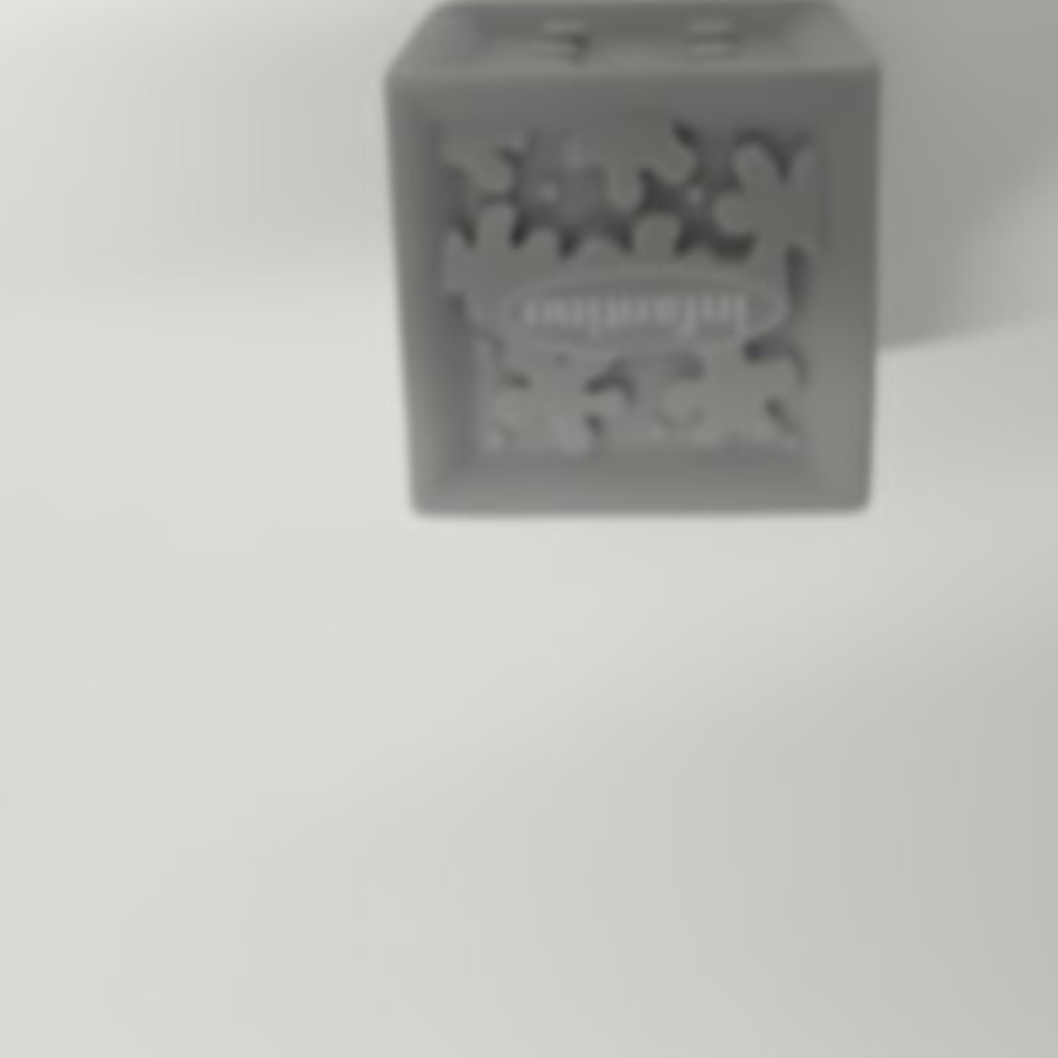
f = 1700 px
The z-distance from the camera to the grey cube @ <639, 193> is 7.5 inches.
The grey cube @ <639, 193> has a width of 2.1 inches.
